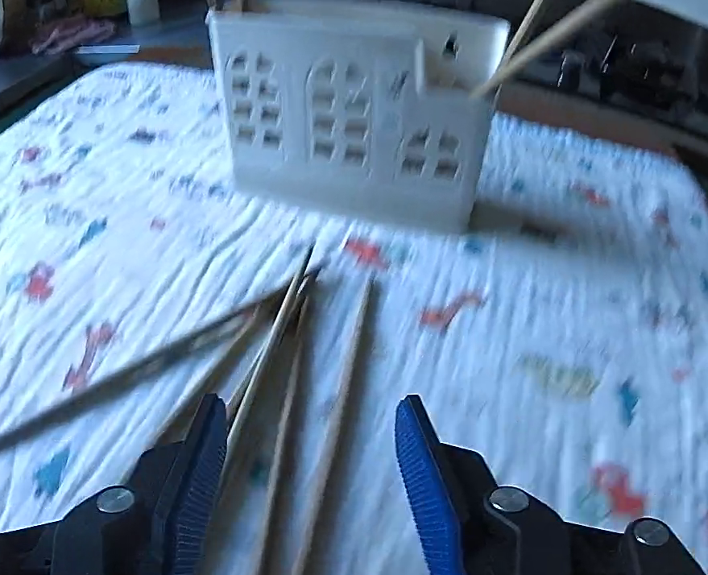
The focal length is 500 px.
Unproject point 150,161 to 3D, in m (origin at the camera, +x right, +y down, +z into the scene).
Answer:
(-0.182, -0.115, 0.412)

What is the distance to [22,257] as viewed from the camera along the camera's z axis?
311 millimetres

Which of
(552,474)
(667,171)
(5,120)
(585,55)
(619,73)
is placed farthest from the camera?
(585,55)

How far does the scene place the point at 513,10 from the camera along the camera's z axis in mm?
946

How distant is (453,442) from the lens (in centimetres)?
23.5

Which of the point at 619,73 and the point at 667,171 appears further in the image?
the point at 619,73

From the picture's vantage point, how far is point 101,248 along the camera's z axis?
0.322m

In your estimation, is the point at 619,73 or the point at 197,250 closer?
the point at 197,250

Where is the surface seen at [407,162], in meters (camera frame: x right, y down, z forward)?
(0.036, -0.082, 0.320)

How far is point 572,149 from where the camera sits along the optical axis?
46.7 centimetres

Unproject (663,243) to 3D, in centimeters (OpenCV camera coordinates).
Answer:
(26.7, -3.7, 36.6)

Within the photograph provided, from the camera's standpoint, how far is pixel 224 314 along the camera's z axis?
0.898ft

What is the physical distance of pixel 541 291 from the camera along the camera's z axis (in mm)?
317

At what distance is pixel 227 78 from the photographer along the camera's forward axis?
0.312 meters

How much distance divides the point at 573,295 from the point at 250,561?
10.08 inches

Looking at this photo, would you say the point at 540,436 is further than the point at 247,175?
No

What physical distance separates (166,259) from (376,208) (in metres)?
0.150

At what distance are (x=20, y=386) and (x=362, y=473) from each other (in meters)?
0.198

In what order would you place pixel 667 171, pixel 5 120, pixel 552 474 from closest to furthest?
pixel 552 474 → pixel 667 171 → pixel 5 120

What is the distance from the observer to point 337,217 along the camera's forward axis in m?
0.360

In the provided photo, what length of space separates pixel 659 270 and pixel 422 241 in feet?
0.648

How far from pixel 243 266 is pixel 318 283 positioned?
0.167 feet

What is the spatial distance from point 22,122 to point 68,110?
6.4cm
